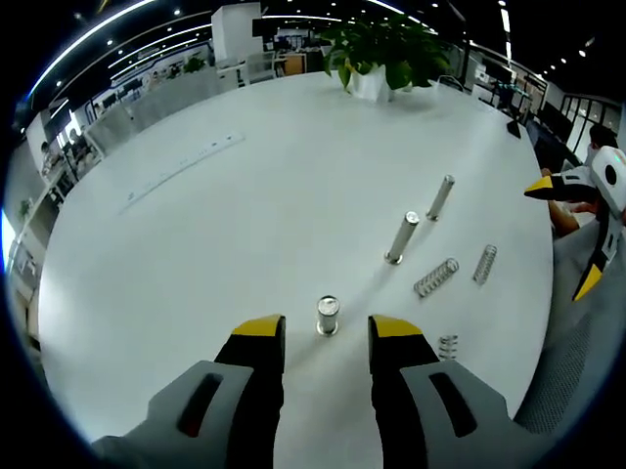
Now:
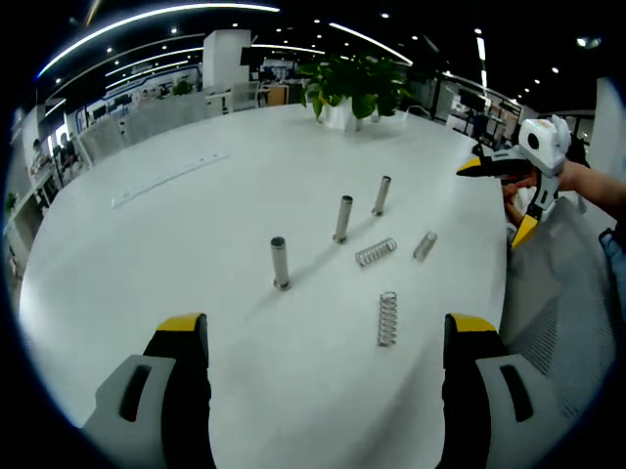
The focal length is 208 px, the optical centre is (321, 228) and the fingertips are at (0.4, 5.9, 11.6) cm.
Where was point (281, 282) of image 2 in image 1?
[326, 330]
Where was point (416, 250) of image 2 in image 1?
[476, 271]
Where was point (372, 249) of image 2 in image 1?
[432, 276]
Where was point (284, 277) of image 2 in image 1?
[330, 326]
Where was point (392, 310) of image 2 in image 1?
[452, 353]
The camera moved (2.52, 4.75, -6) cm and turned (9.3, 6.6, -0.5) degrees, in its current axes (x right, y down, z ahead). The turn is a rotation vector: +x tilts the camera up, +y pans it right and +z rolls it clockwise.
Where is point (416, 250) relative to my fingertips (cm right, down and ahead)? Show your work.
In image 1: (476, 271)
Lens distortion: too large to triangulate
Estimated depth ≈ 23.4 cm
Right of the camera ≈ 11.6 cm
Down from the camera ≈ 2.7 cm
From the fingertips = (right, down, depth) - fingertips = (11.6, 2.7, 23.4) - (0.4, 5.9, 11.6) = (11.2, -3.2, 11.8) cm
Would the fingertips close on that exact spot? no
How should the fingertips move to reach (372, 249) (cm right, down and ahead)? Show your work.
In image 1: (432, 276)
Lens distortion: significant, but it mostly cancels in the depth
Corrected for the turn = (432, 276) rotated by (-9.3, -6.6, 0.5) degrees = (407, 311)
Shift in y = 311 - 249 = 62 px
Pixels from centre = 311 - 228 = 83 px
Depth = (focal length · move down - pixels from centre · move ahead) / shift = (208 · 4.75 - 83 · (-6)) / 62 = (988 - (-498)) / 62 = 1486 / 62 = 24.0 cm
Right of the camera = (x - centre x) · depth / focal length = (372 - 321) · 24.0 / 208 = 5.9 cm
Down from the camera = (y - centre y) · depth / focal length = (249 - 228) · 24.0 / 208 = 2.4 cm
From the fingertips = (right, down, depth) - fingertips = (5.9, 2.4, 24.0) - (0.4, 5.9, 11.6) = (5.5, -3.5, 12.4) cm
Would the fingertips close on that exact spot? no
